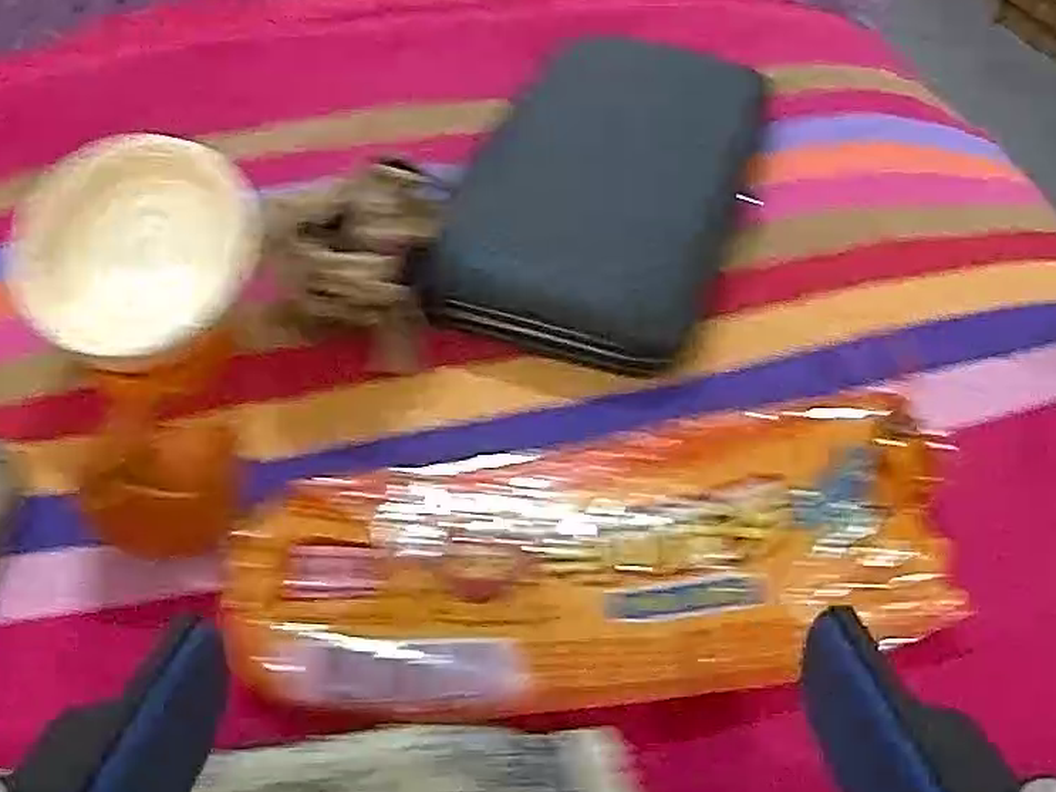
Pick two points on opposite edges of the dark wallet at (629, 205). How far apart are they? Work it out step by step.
Actual span ~ 7.6 cm
Opposite edges: (473, 160), (730, 235)
Span in pixels = sqrt((730 - 473)**2 + (235 - 160)**2) = 268 px
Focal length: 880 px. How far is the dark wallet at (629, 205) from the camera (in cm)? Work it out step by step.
Distance from the camera = focal length * actual span / span in pixels = 880 * 7.6 / 268 = 25.0 cm
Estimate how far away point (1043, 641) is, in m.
0.15
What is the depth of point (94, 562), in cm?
17.3
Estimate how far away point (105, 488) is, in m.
0.16
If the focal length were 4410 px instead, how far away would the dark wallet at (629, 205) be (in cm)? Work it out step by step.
Distance from the camera = focal length * actual span / span in pixels = 4410 * 7.6 / 268 = 125.1 cm
